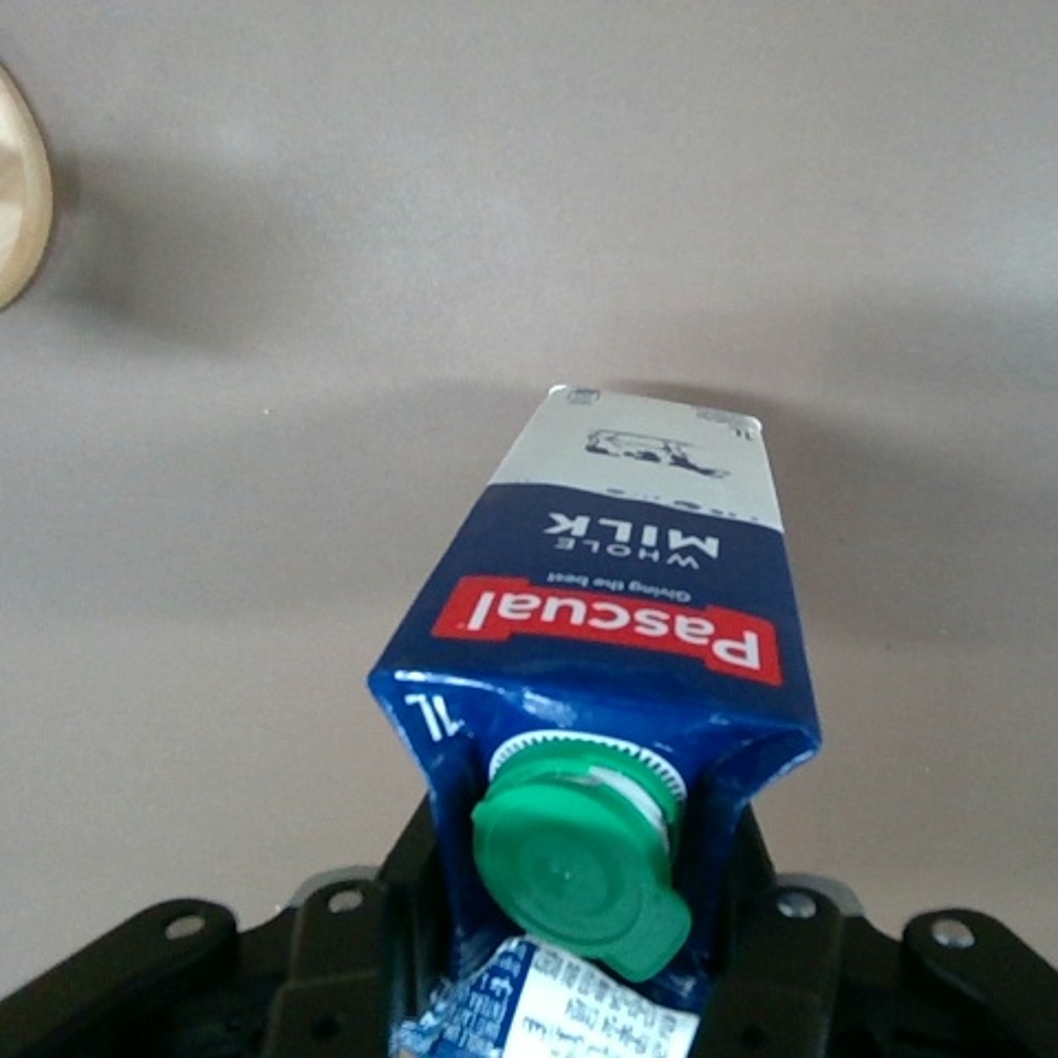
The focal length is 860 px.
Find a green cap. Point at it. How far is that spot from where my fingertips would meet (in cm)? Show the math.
Where the fingertips would meet: at (588, 861), depth ≈ 16.4 cm
Green cap: at (578, 816), depth ≈ 11.7 cm
Ahead = object depth − fingertip depth = 11.7 − 16.4 = -4.7 cm
Right of the fingertips ≈ 0.2 cm
Down from the fingertips ≈ -2.4 cm
Distance = √(ahead² + right² + down²) = √((-4.7)² + 0.2² + (-2.4)²) = 5.3 cm
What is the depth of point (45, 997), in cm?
9.4
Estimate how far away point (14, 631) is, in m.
0.41
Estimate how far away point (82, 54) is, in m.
0.34
